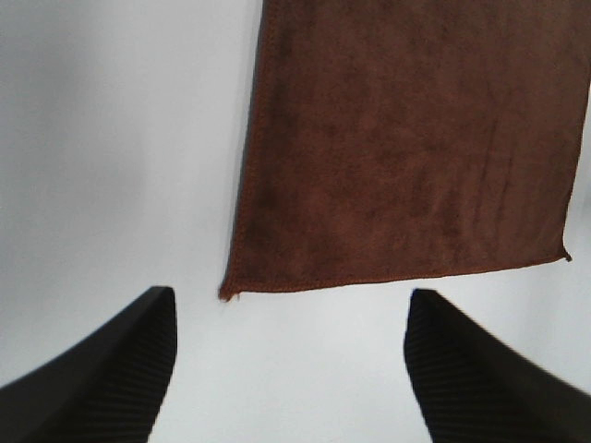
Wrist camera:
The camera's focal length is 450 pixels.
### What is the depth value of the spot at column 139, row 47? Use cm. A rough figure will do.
16 centimeters

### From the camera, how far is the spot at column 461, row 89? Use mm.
273 millimeters

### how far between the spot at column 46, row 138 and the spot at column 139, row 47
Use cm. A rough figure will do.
4 centimeters

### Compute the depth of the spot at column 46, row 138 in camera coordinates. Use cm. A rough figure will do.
15 centimeters

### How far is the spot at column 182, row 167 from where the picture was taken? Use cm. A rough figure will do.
17 centimeters

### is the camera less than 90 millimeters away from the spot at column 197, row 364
no

